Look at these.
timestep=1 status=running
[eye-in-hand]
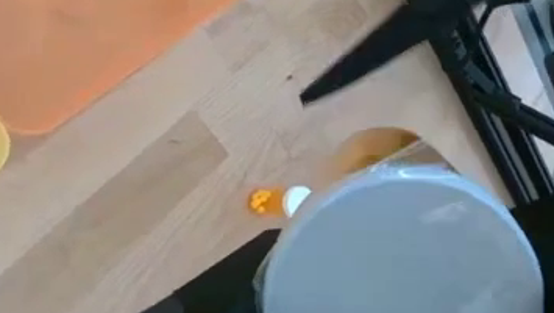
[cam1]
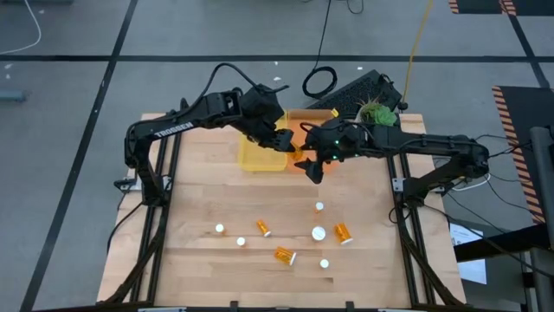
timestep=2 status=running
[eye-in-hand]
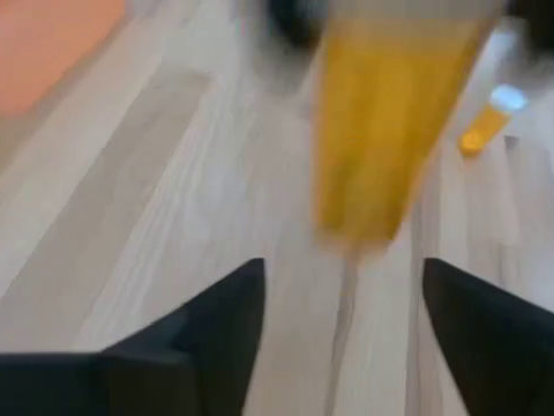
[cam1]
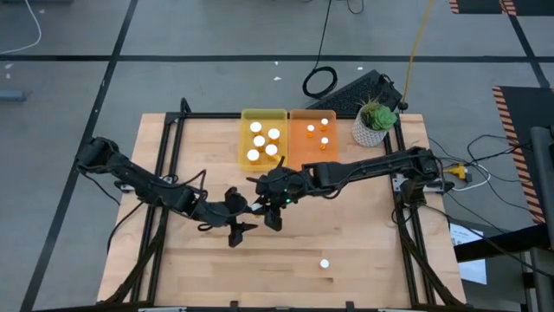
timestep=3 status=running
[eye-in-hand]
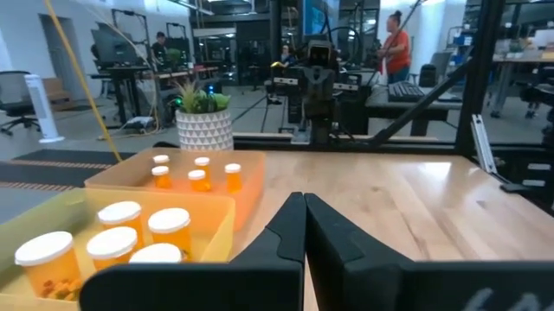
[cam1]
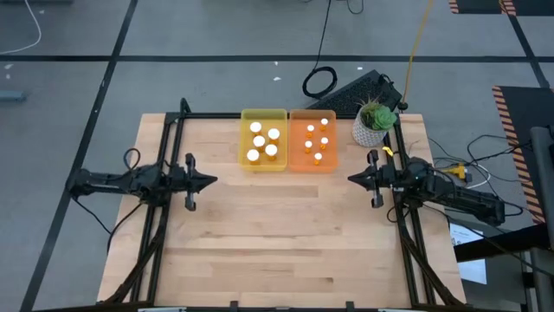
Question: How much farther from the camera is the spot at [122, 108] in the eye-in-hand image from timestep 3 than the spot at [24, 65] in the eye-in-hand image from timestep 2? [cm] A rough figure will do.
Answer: 389 cm.

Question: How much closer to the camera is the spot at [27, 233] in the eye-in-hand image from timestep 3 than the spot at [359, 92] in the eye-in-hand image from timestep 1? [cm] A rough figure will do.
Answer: 17 cm.

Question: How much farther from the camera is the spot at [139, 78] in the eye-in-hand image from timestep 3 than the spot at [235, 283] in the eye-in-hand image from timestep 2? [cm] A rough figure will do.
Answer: 416 cm.

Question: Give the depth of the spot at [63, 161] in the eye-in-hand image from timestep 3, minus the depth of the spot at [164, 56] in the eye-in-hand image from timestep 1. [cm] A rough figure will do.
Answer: 277 cm.

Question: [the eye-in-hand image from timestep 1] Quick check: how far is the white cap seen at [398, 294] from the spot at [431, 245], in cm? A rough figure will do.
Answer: Approximately 1 cm.

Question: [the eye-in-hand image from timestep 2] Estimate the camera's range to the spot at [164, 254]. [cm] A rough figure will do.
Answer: Approximately 24 cm.

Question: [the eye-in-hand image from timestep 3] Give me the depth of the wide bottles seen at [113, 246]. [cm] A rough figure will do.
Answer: Approximately 28 cm.

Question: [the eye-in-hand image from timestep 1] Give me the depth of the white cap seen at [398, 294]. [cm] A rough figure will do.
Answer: Approximately 8 cm.

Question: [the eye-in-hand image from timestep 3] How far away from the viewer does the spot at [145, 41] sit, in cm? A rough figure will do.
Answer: Approximately 476 cm.

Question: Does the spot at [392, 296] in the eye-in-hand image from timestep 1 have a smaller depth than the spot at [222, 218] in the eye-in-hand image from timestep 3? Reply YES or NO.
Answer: YES.

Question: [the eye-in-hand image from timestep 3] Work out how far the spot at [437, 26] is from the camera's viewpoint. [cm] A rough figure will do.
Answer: Approximately 447 cm.

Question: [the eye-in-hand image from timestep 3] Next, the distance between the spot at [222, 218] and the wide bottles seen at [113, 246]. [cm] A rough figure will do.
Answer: Approximately 14 cm.

